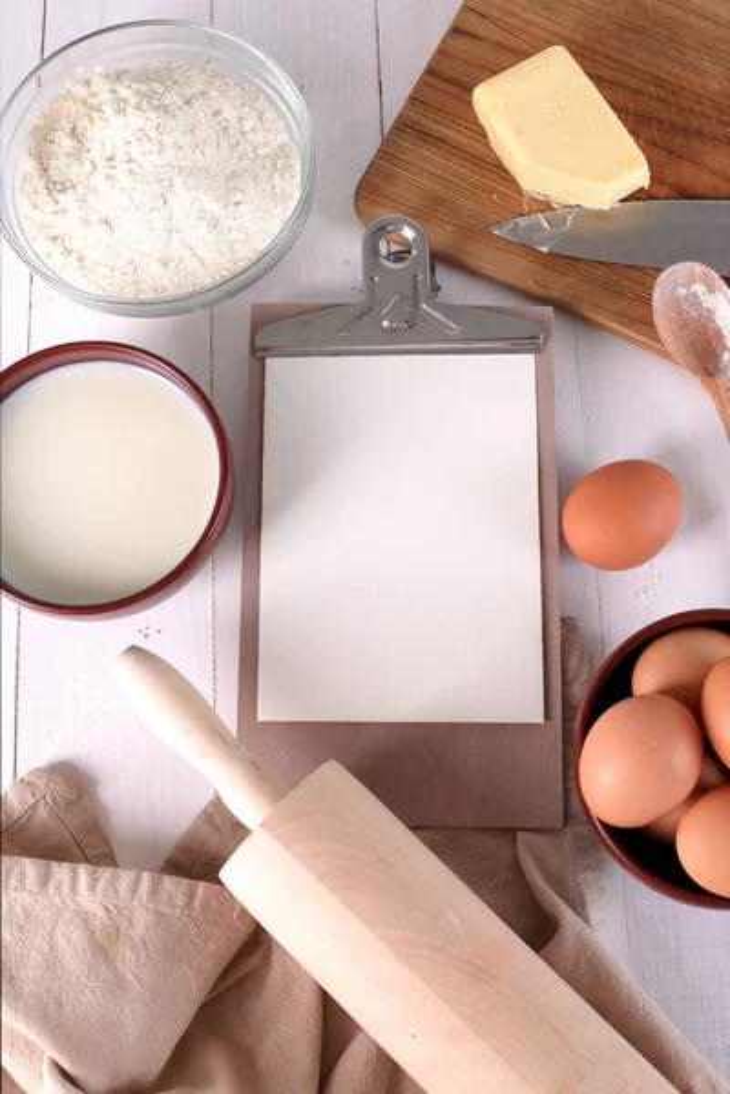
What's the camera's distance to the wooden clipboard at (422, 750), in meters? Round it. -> Roughly 0.84 meters
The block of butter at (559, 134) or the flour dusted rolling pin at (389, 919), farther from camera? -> The block of butter
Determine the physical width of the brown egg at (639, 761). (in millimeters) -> Roughly 49 millimeters
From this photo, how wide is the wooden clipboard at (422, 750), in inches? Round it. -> Roughly 6 inches
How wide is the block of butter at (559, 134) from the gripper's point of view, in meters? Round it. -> Roughly 0.06 meters
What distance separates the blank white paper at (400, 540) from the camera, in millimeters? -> Roughly 860 millimeters
